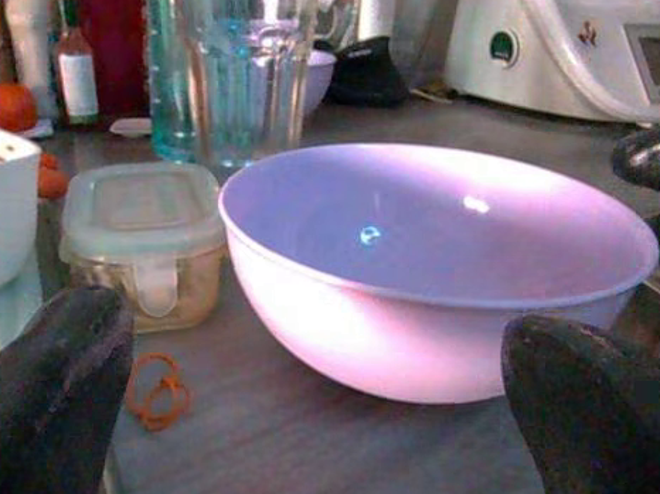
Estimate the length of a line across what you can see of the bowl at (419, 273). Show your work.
True size ≈ 12.3 cm
Endpoints: (237, 273), (649, 273)
Apparent size = 649 − 237 = 412 px
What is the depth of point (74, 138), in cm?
49.2
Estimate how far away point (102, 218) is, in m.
0.234
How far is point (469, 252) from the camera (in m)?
0.250
